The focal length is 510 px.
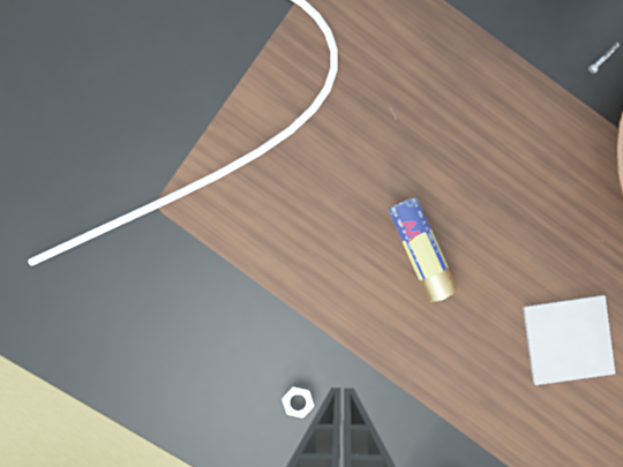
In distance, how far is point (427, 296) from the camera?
34.5 centimetres

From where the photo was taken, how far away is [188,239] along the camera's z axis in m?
0.369

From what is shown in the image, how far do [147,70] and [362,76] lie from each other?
0.152 m

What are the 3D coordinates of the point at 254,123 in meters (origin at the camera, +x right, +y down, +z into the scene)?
(-0.040, -0.077, 0.363)

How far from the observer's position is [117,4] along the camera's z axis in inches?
14.54

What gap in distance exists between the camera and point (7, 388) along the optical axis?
134.2 centimetres

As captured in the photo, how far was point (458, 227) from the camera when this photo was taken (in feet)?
1.159

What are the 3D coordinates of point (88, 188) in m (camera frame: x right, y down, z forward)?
(-0.160, -0.032, 0.374)

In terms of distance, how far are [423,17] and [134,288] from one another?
0.918 feet

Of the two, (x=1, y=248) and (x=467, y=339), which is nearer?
(x=467, y=339)

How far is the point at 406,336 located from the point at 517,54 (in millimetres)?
210

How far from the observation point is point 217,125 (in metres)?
0.365

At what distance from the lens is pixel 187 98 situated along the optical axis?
14.45 inches

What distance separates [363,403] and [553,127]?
235 mm

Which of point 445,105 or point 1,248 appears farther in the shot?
point 1,248

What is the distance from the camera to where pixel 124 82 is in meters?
0.370
